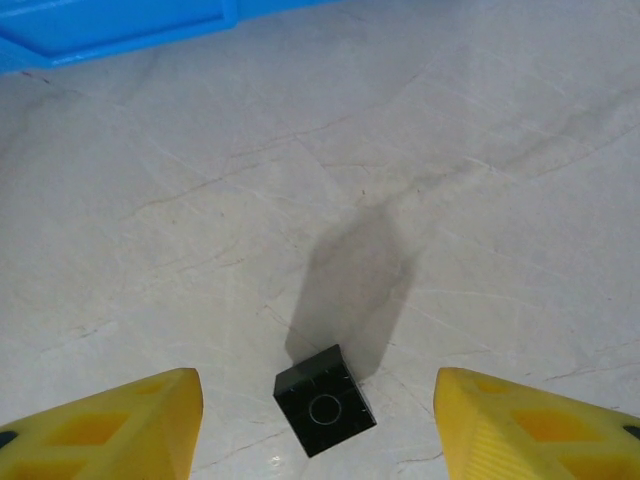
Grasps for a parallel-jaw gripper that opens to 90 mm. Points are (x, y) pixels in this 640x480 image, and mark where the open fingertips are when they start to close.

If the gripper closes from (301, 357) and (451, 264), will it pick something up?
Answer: No

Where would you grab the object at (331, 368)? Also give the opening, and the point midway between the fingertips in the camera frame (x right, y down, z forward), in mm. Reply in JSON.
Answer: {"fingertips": [[269, 416], [376, 361]], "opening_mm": 55, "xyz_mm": [4, 67, 176]}

